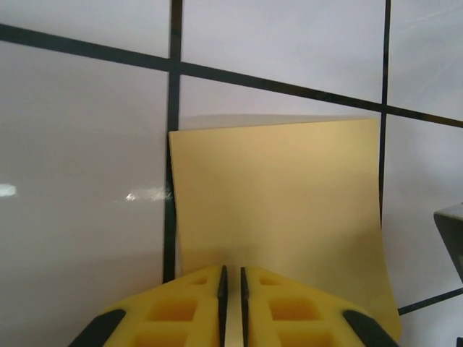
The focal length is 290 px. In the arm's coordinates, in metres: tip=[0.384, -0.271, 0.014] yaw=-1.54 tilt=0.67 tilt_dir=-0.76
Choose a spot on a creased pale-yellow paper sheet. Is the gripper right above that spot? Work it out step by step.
Creased pale-yellow paper sheet: pixel (280, 199)
Where the gripper would land: (229, 276)
Offset right in the picture: about 0.021 m
Offset up in the picture: about 0.024 m
Picture right, in the arm's axes = (cos(yaw), sin(yaw)) = (cos(-1.54), sin(-1.54)) = (0.031, -1.000)
Picture up, in the arm's axes = (-sin(yaw), cos(yaw)) = (1.000, 0.031)
Move = offset right * picture right + offset up * picture up = 0.021 * (0.031, -1.000) + 0.024 * (1.000, 0.031) = (0.025, -0.020) m
New position = tip + move = (0.384, -0.271) + (0.025, -0.020) = (0.409, -0.291) m
Length of the move = sqrt(0.025^2 + (-0.020)^2) = 0.032 m
Lined up (within 0.02 m)? 0.032 >= 0.02, so no
